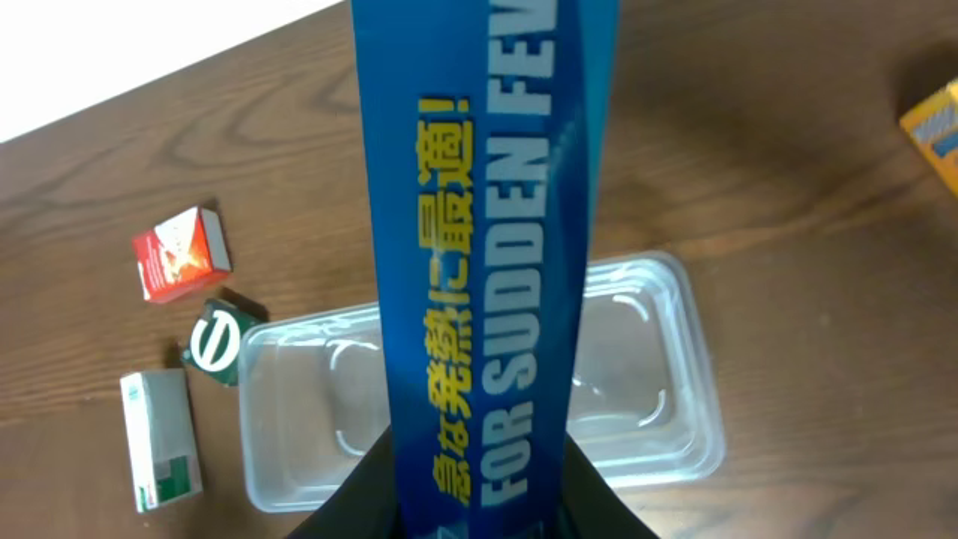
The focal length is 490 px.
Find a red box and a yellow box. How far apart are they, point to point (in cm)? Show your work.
Red box: at (181, 249), depth ≈ 46.9 cm
Yellow box: at (930, 125), depth ≈ 32.5 cm
Gap in the image plane ≈ 59.7 cm
Depth gap = 46.9 - 32.5 = 14.4 cm
Distance = sqrt(gap in the image plane^2 + depth gap^2) = sqrt(59.7^2 + 14.4^2) = 61.4 cm
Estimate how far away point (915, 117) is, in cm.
33.3
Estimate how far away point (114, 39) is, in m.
0.482
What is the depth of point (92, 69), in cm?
51.5
